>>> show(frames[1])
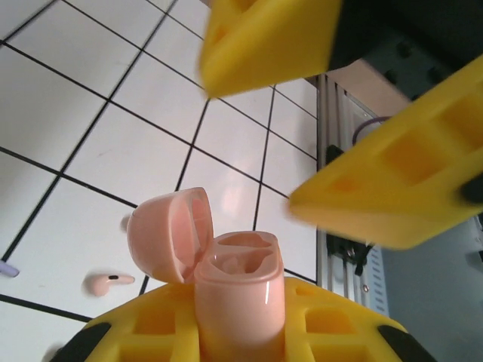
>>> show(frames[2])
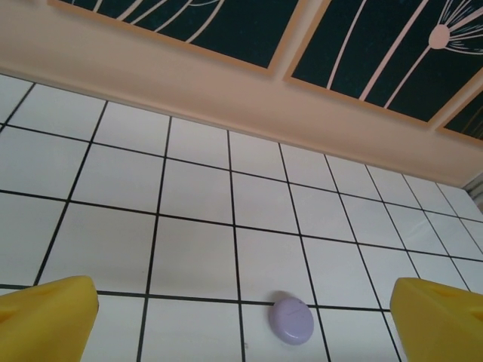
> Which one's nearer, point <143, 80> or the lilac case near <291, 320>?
The lilac case near <291, 320>.
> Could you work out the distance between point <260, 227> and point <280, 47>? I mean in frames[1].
0.268 metres.
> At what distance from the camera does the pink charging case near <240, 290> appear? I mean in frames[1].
0.058 metres.
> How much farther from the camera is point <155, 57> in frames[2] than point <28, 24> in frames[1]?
0.160 metres.
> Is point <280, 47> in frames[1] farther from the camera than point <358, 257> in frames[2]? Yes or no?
No.
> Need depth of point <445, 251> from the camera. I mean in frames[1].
0.589 metres.
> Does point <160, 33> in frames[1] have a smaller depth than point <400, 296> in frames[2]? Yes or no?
No.
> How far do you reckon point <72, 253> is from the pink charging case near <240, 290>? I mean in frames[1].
0.220 metres.
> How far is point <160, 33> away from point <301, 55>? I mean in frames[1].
0.355 metres.
